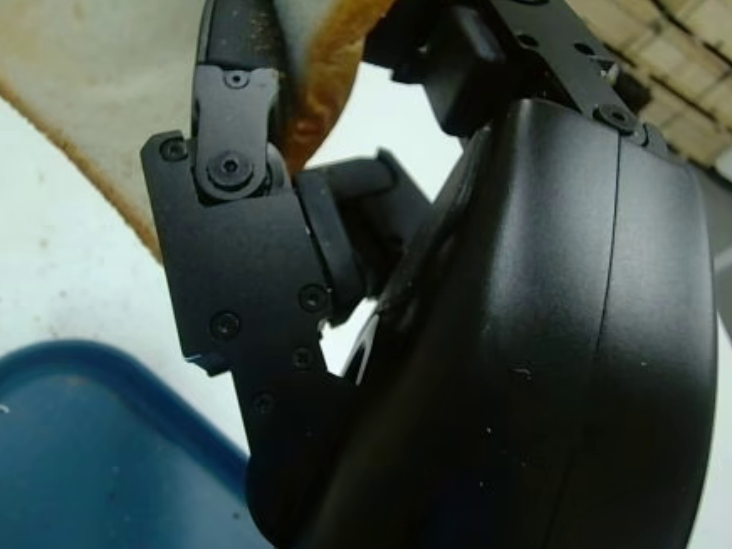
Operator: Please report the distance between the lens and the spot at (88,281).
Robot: 0.202 m.
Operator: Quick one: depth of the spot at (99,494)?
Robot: 0.171 m.
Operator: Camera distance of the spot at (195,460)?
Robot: 0.191 m.
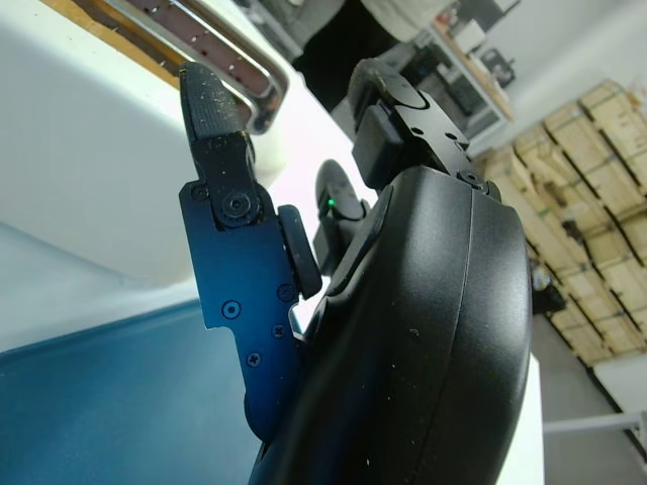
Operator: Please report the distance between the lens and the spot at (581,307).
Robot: 2.774 m.
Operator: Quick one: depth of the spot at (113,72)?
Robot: 0.119 m.
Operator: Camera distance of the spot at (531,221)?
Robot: 2.875 m.
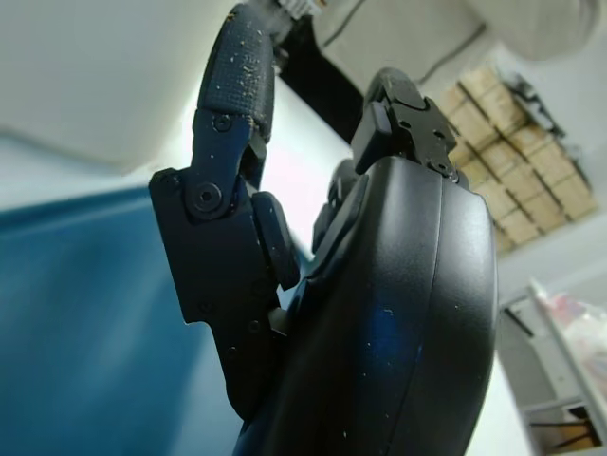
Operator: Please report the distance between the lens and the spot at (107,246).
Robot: 0.160 m.
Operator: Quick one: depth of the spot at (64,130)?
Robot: 0.161 m.
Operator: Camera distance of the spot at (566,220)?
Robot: 2.811 m.
